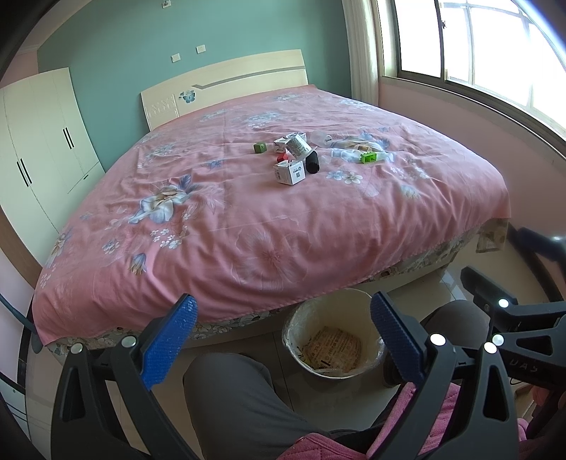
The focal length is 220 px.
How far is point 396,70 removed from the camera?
1498 mm

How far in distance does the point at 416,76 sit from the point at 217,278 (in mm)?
2242

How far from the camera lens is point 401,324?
79mm

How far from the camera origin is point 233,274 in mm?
383

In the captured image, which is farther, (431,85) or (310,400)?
(431,85)

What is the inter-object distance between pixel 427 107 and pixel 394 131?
3.607 feet

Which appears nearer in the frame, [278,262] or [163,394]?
[278,262]

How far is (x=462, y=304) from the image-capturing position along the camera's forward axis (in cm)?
29.8

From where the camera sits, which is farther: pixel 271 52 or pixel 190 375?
pixel 271 52

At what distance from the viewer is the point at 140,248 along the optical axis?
1.331ft

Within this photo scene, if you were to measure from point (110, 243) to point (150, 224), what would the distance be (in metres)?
0.143

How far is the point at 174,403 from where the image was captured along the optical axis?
568mm

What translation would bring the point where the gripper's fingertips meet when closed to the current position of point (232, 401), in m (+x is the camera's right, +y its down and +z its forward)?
(-0.074, 0.200, 0.102)

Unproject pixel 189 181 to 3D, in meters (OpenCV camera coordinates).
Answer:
(-0.293, -0.164, 0.603)

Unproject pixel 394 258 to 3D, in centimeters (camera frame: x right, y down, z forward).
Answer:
(24.9, 5.2, 44.7)

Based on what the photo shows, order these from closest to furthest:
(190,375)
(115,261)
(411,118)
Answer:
1. (190,375)
2. (115,261)
3. (411,118)

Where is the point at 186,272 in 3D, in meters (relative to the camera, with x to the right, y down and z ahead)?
(-0.185, 0.070, 0.374)

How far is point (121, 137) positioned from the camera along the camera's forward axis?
5.970ft

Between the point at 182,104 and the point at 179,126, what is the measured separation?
1.996ft

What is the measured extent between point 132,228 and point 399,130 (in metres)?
0.957

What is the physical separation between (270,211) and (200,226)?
0.490 ft

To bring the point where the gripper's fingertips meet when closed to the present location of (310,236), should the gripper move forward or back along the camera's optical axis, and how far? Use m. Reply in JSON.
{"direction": "forward", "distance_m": 0.265}

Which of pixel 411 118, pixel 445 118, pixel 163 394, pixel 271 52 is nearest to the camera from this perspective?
pixel 163 394

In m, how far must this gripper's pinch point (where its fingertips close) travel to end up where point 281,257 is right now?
0.262

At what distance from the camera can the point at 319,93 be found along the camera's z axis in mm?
1569

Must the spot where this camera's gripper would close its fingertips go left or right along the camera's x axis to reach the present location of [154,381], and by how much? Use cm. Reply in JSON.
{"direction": "left", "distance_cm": 5.4}

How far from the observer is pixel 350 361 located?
2.098ft
